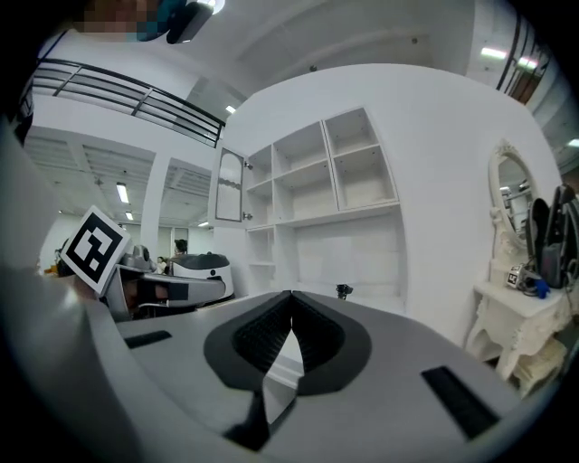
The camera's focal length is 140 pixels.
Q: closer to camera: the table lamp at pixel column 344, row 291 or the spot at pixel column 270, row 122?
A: the table lamp at pixel column 344, row 291
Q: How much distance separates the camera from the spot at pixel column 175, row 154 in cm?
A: about 158 centimetres
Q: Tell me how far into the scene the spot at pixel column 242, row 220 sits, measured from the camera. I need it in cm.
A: about 105 centimetres
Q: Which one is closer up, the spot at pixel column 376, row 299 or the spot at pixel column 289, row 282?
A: the spot at pixel column 376, row 299
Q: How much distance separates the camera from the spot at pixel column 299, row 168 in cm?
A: about 86 centimetres
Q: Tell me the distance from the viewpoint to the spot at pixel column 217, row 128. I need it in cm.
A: about 239 centimetres
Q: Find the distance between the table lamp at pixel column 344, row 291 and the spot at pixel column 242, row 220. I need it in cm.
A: about 87 centimetres
